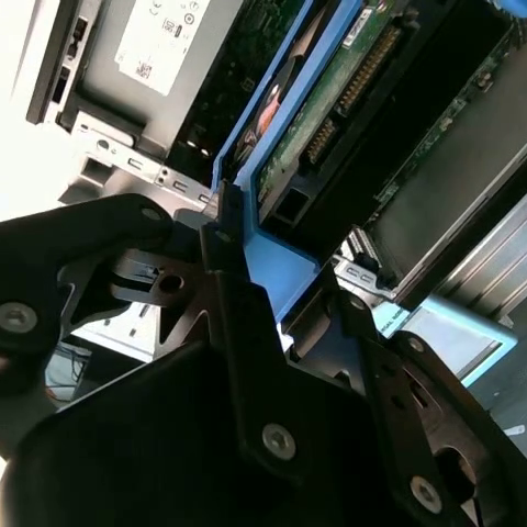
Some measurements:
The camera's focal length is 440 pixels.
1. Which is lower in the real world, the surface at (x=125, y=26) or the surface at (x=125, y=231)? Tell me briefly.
The surface at (x=125, y=26) is lower.
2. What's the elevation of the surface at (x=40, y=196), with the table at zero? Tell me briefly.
Its height is 0.0in.
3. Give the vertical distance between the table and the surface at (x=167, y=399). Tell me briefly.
It's 17.2in up.
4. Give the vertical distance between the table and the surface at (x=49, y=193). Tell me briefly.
It's 0.0in up.
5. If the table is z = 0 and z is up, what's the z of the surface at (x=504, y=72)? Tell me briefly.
It's 1.3in up.
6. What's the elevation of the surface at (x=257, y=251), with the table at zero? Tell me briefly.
It's 14.7in up.
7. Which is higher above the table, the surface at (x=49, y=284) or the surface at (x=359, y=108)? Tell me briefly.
It's the surface at (x=49, y=284).
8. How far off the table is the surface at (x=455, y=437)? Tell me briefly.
Its height is 16.6in.
